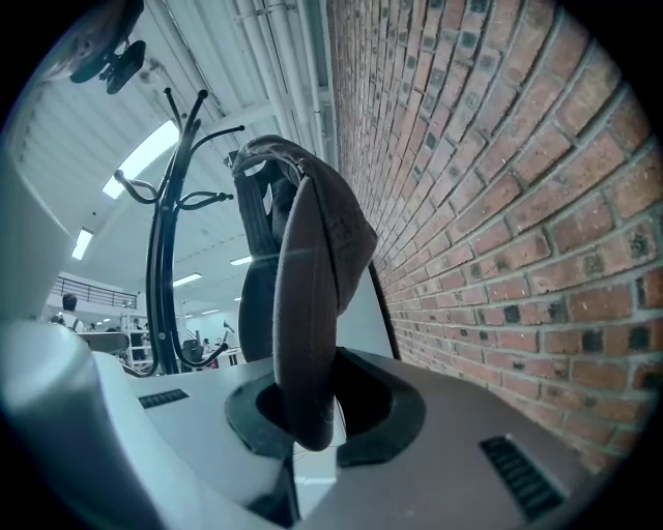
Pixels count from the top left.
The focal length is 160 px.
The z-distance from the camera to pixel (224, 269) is 10.8 ft.
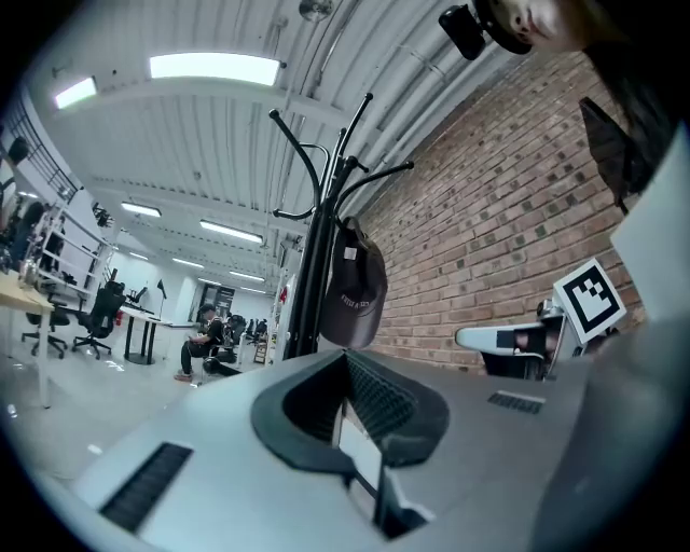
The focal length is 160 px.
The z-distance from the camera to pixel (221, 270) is 11.5 ft.
